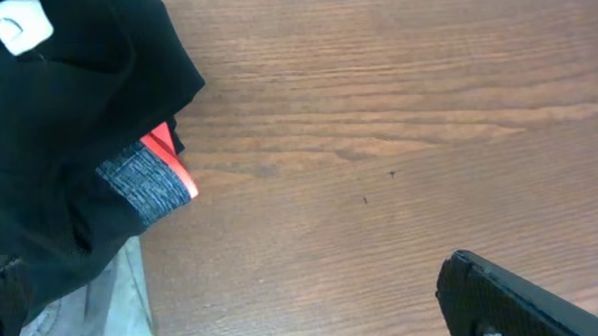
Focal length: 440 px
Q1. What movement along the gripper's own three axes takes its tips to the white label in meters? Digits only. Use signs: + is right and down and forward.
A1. (-0.120, -0.014, 0.171)

